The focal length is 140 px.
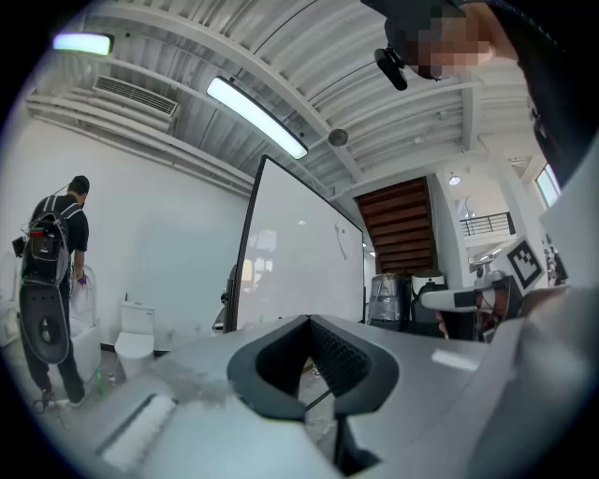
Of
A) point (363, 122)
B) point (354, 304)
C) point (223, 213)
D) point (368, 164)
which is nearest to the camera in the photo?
point (354, 304)

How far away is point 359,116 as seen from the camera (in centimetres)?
118.8

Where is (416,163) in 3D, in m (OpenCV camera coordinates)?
(1.484, -1.019, 1.390)

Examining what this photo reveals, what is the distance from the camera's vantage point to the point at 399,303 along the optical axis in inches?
78.57

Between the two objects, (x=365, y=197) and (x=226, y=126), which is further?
(x=365, y=197)

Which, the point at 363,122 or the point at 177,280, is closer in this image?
the point at 363,122

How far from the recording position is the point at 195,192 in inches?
66.47

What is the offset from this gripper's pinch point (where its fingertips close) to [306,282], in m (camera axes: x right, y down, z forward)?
(0.014, 0.147, 0.574)

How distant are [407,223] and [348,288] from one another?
205.3cm

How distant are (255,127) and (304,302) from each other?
1.659 metres

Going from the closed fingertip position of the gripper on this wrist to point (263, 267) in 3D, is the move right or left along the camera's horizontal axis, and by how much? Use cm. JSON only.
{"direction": "left", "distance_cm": 15.4}

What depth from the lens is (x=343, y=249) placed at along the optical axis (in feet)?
3.353

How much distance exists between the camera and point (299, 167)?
1860 millimetres

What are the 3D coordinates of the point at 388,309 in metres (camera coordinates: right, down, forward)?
(1.498, 1.169, 2.086)

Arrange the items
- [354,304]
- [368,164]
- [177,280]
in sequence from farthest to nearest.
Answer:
[368,164], [177,280], [354,304]

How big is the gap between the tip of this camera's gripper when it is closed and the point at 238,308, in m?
0.417

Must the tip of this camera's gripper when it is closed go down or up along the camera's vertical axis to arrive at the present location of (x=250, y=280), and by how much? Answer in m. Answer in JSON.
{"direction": "down", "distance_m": 0.083}

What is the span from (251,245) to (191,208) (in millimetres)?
1828

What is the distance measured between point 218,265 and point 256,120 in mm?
1826

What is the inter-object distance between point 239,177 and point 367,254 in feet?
10.231

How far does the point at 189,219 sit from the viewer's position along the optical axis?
63.22 inches

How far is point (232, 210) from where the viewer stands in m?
2.087

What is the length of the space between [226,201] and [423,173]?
287.3 cm

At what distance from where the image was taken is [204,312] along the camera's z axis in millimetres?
1542

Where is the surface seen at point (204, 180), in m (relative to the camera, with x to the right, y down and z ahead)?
(-1.481, -0.939, 1.798)

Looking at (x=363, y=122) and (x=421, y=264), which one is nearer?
(x=363, y=122)

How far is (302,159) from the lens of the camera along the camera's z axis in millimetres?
1811
